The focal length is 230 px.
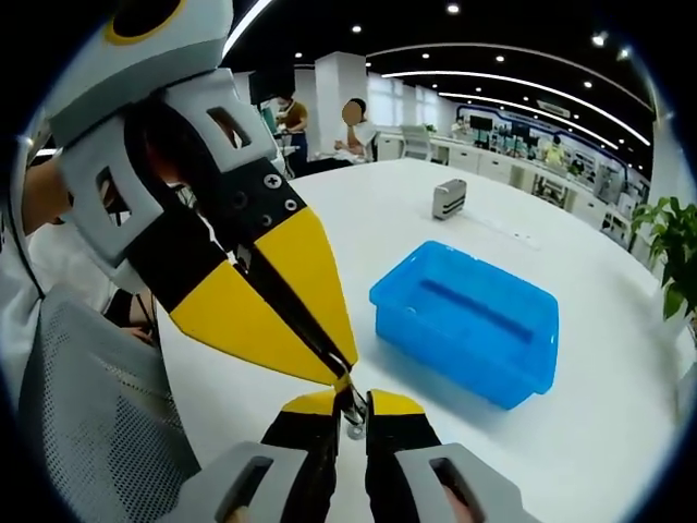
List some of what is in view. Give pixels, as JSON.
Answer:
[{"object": "tweezers", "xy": [354, 416]}]

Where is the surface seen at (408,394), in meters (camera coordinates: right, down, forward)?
(0.046, 0.097, 0.167)

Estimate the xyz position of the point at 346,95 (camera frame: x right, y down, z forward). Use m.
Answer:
(-0.091, -3.025, 2.965)

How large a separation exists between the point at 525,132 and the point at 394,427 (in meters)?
5.428

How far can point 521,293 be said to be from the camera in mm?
195

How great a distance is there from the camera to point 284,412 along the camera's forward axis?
7.4 centimetres

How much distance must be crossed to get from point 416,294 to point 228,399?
0.224 meters

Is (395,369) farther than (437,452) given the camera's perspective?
Yes

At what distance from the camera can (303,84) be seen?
3135 millimetres

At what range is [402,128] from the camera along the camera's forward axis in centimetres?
245.1

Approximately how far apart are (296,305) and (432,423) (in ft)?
0.509

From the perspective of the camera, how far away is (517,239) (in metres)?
0.373

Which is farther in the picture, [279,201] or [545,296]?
[545,296]

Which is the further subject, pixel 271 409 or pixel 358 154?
pixel 358 154

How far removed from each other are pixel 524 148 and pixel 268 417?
5405mm

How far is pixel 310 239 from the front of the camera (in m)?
0.062

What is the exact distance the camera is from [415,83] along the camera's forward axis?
388.3 centimetres

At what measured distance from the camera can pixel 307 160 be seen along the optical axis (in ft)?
7.484
